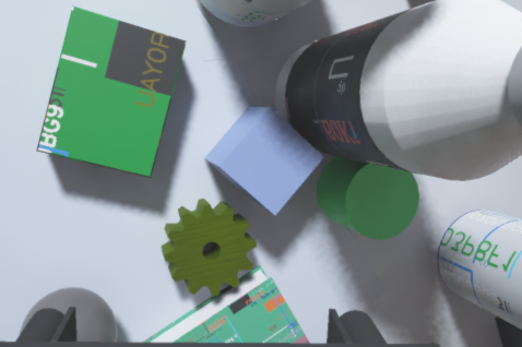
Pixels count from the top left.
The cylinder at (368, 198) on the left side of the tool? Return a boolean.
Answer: false
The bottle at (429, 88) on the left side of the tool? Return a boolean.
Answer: false
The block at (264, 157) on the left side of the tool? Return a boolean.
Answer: false
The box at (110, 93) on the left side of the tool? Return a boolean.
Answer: true
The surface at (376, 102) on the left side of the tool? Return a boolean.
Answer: false
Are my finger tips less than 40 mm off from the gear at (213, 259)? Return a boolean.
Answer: false
